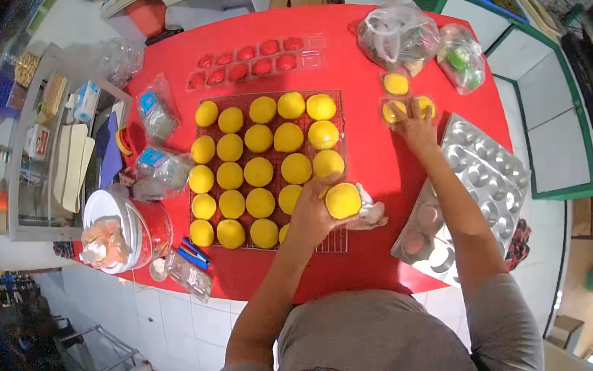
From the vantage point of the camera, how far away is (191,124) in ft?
1.934

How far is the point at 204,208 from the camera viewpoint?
535 mm

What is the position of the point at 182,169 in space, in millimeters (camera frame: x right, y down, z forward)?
(-290, -39, 539)

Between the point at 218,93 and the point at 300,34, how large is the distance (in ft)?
0.999

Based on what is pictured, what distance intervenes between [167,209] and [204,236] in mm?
140

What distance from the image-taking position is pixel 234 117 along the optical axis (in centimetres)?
56.8

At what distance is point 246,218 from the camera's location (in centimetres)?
56.1

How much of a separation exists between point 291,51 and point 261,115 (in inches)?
8.90

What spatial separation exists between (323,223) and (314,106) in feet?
0.909

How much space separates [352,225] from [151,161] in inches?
20.48

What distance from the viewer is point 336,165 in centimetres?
50.2

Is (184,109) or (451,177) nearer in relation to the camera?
(451,177)

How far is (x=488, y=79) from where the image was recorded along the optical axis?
515 millimetres

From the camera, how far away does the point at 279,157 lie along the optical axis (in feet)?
1.863

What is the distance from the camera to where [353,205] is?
0.406 m

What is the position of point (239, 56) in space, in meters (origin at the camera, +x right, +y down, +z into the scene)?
(-0.180, -0.383, 0.607)

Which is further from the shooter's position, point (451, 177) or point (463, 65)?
point (463, 65)

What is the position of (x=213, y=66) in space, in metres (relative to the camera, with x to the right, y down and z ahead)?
(-0.266, -0.361, 0.617)

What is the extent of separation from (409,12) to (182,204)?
790 mm

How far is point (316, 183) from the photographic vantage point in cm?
41.0
